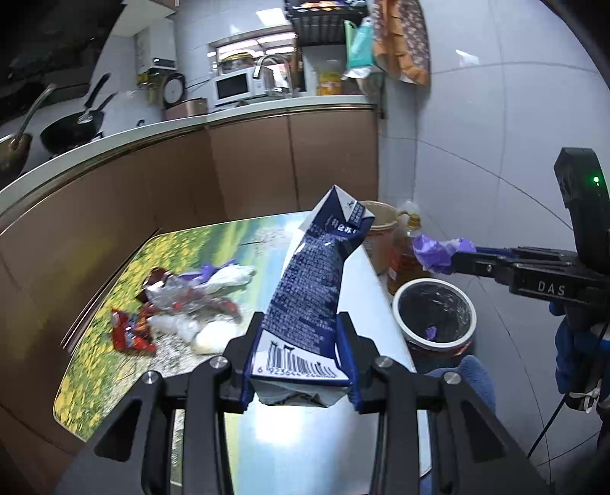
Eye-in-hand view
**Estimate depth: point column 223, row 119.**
I'd estimate 1.050 m.

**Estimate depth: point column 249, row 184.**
I'd estimate 1.262 m.

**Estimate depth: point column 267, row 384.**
I'd estimate 0.072 m.

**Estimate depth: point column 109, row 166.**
I'd estimate 0.483 m.

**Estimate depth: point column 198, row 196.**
I'd estimate 1.053 m.

